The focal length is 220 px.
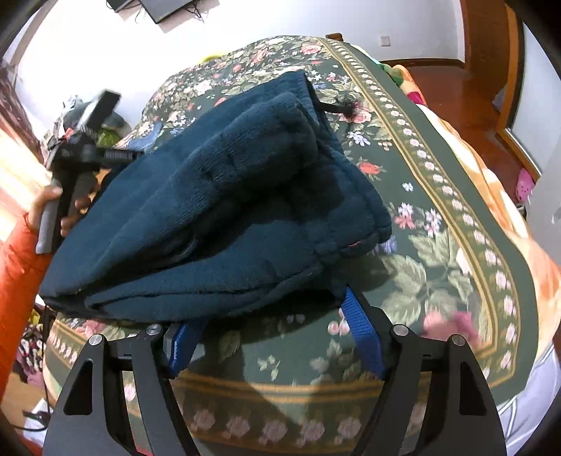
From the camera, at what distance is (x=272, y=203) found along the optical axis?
0.090 metres

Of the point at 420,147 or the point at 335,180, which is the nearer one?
the point at 335,180

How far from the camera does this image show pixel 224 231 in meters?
0.091

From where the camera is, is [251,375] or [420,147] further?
[420,147]

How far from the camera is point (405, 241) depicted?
0.419ft

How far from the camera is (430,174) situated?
0.517 ft

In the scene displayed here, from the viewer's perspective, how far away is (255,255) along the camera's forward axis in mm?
87

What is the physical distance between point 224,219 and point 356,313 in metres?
0.071

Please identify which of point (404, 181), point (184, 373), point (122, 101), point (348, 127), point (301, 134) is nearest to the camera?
point (301, 134)

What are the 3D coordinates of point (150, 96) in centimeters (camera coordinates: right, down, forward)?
(-93.5, -102.9, 118.5)

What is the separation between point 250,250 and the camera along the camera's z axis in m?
0.088

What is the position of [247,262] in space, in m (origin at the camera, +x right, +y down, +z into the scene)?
(-0.011, 0.012, 0.086)

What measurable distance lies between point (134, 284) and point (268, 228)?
0.068 m

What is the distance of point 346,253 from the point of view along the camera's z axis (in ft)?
0.287

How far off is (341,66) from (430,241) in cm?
33.4

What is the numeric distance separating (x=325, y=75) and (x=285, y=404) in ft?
1.330

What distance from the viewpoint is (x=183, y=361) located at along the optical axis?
0.224 feet
